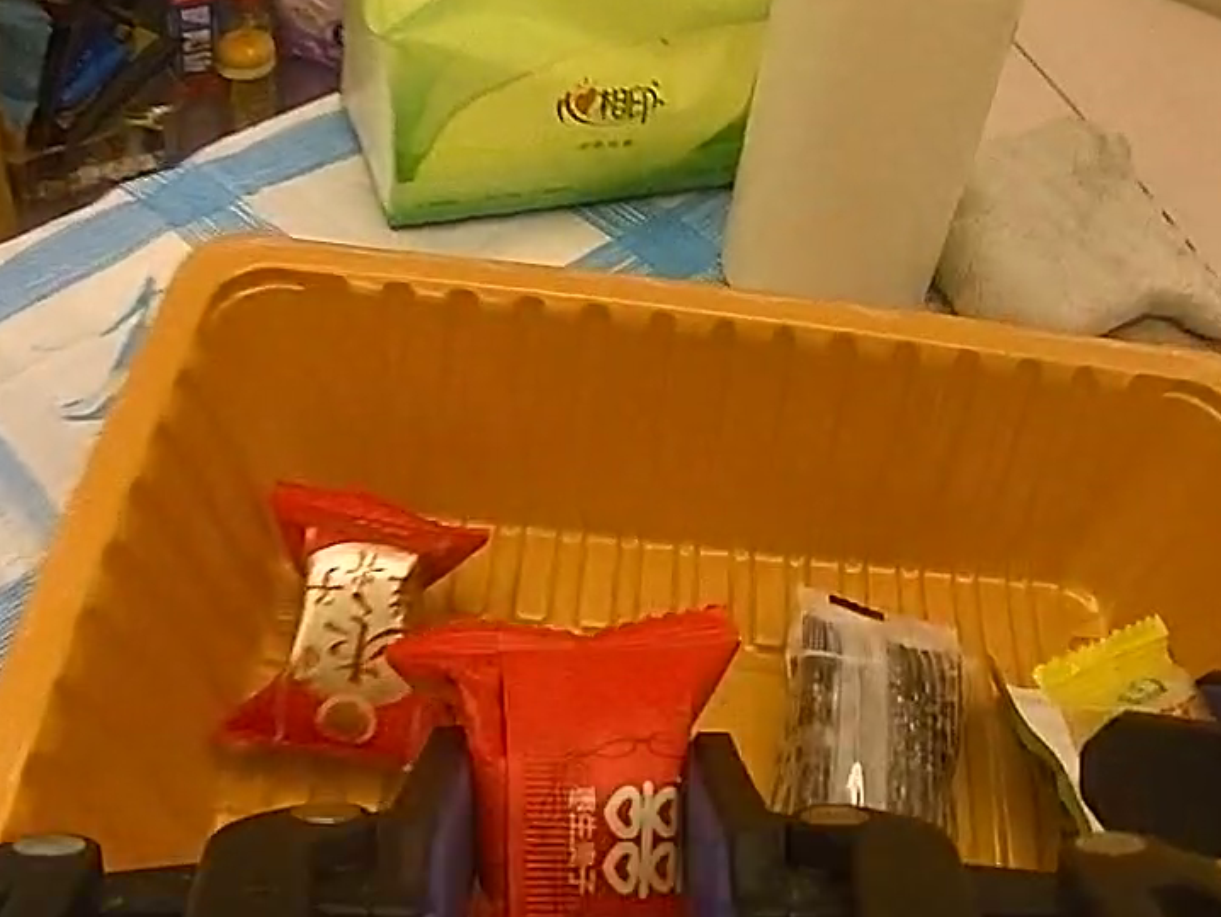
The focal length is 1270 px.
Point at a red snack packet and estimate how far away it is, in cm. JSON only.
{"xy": [340, 696], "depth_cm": 26.2}
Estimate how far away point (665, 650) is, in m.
0.154
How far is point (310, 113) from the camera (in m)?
0.447
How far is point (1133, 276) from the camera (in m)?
0.385
